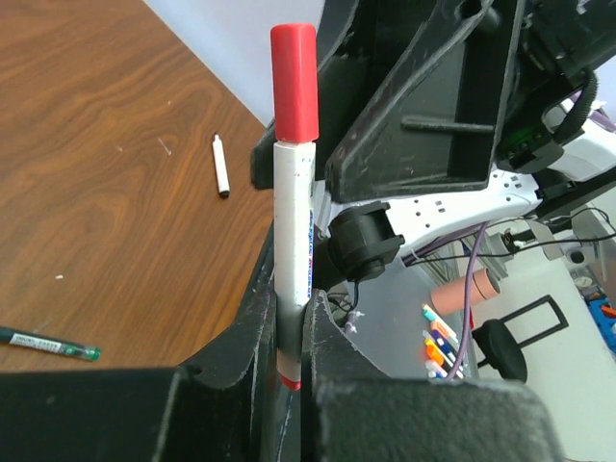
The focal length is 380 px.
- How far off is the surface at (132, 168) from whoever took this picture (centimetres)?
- About 40.5 centimetres.
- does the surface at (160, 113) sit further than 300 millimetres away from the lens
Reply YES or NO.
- YES.
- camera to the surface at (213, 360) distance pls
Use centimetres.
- About 8.0 centimetres.
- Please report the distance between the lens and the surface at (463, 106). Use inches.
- About 5.8 inches.
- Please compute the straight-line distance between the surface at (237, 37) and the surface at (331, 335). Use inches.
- About 26.4 inches.
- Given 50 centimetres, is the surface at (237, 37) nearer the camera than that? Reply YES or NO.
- NO.
